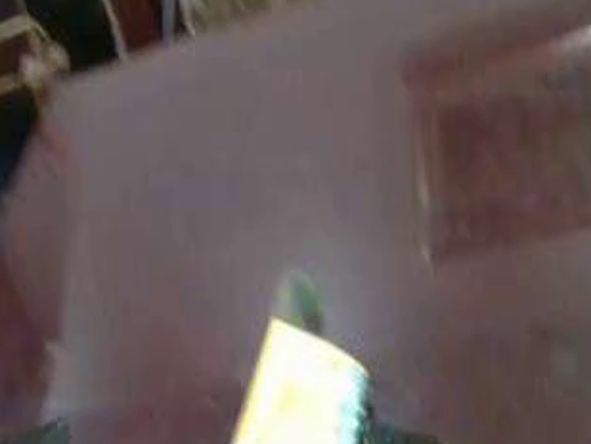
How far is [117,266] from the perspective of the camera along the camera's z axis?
0.519 metres

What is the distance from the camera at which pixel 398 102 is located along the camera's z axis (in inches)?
22.24

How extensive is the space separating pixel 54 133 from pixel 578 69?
53.1 centimetres

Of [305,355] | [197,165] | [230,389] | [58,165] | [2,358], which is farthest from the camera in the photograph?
[58,165]

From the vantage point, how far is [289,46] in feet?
2.234

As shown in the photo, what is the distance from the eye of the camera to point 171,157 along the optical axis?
60.7 cm

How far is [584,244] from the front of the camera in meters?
0.416

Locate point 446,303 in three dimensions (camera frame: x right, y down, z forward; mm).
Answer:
(92, 38, 411)

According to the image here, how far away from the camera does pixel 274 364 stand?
34.7 cm

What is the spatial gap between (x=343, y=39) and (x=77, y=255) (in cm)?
31.8

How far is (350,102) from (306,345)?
26.9cm

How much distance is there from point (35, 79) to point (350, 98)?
0.883m

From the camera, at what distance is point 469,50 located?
0.584 meters

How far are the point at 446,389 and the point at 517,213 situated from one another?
0.401ft

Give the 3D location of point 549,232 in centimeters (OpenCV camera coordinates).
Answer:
(15.8, 0.5, 42.8)

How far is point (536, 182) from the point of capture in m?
0.460

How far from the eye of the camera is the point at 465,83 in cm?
55.5

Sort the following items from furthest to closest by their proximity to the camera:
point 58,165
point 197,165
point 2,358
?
point 58,165 → point 197,165 → point 2,358

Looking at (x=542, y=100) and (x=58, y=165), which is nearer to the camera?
(x=542, y=100)

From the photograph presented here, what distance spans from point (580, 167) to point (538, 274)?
8.5 cm

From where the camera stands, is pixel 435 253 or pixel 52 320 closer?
pixel 435 253

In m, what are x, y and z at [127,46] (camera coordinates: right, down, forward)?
(-0.338, -0.264, 1.207)
